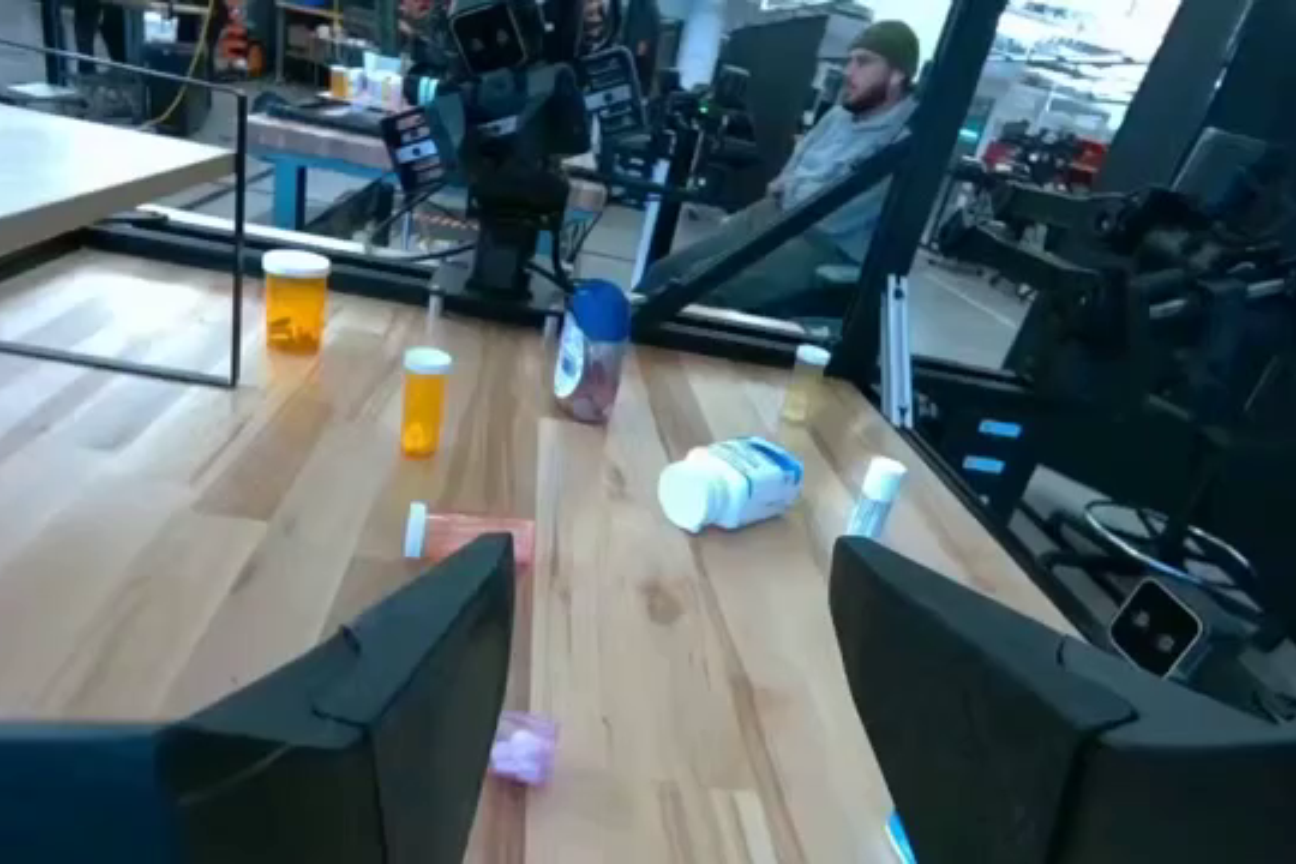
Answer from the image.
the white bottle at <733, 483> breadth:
2.1 in
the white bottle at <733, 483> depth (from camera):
17.9 in
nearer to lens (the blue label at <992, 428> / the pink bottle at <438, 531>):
the pink bottle
